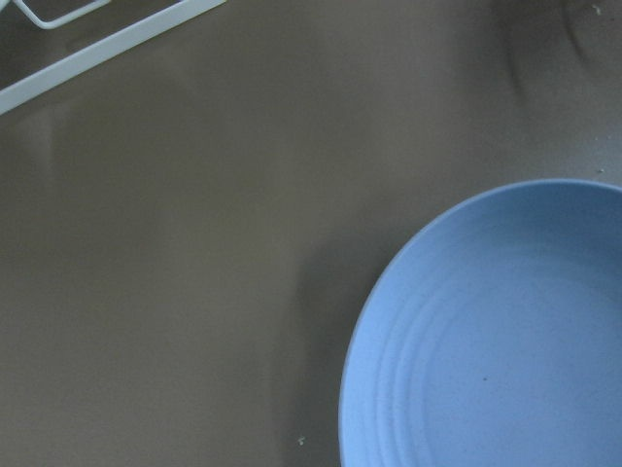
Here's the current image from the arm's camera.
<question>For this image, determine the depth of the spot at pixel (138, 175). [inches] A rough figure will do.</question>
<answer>About 9 inches</answer>
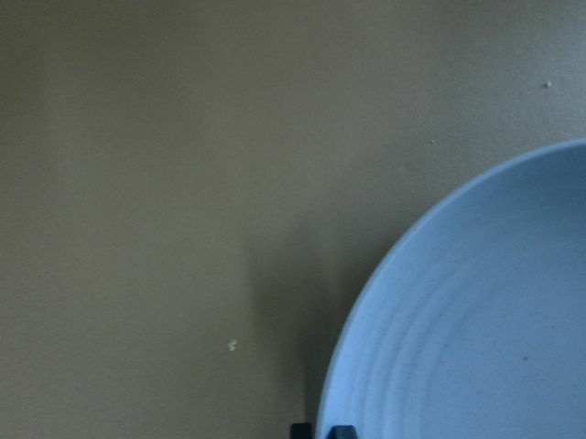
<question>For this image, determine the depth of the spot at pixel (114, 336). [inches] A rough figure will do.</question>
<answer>About 6 inches</answer>
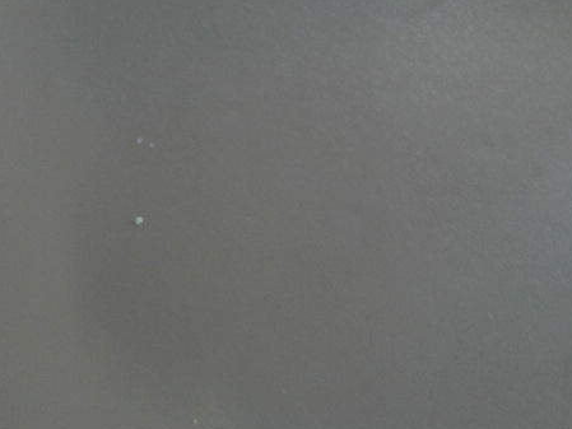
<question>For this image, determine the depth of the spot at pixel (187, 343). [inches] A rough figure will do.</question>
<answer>About 8 inches</answer>
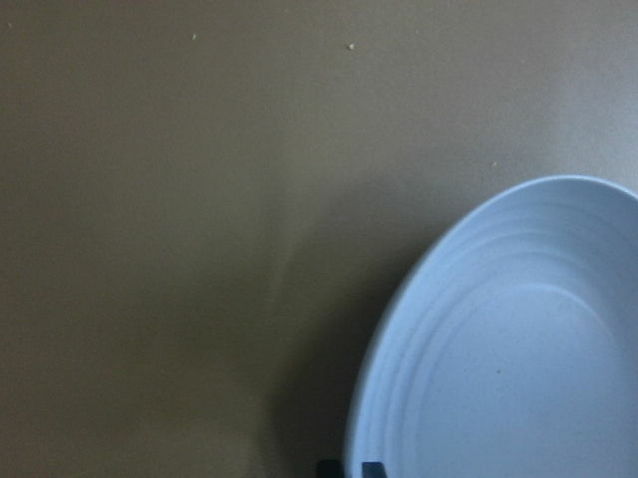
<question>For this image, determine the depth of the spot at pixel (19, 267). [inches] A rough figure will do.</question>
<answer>About 6 inches</answer>
